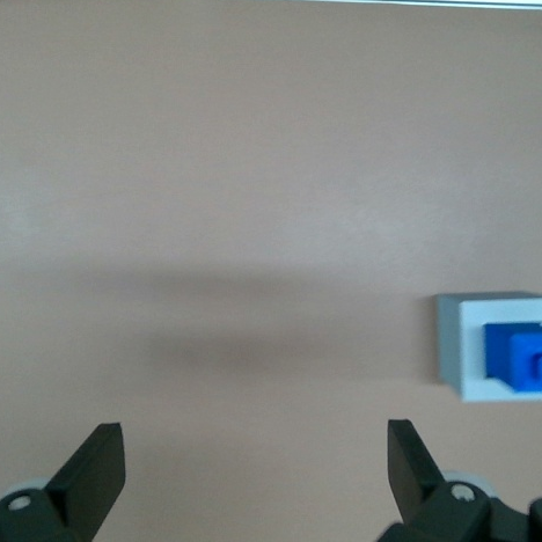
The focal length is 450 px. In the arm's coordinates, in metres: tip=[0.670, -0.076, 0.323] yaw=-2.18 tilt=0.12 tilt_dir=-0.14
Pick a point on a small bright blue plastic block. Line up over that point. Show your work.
Small bright blue plastic block: pixel (528, 353)
Where the gripper would land: (298, 307)
Offset right in the picture ~ 0.182 m
Offset up in the picture ~ -0.023 m
Picture right, in the arm's axes = (cos(yaw), sin(yaw)) = (cos(-2.18), sin(-2.18)) = (-0.572, -0.820)
Picture up, in the arm's axes = (-sin(yaw), cos(yaw)) = (0.820, -0.572)
Move = offset right * picture right + offset up * picture up = 0.182 * (-0.572, -0.820) + (-0.023) * (0.820, -0.572) = (-0.123, -0.136) m
New position = tip + move = (0.670, -0.076) + (-0.123, -0.136) = (0.547, -0.212) m
Distance to move = sqrt((-0.123)**2 + (-0.136)**2) = 0.183 m
Lined up already (within 0.02 m)? 0.183 >= 0.02, so no
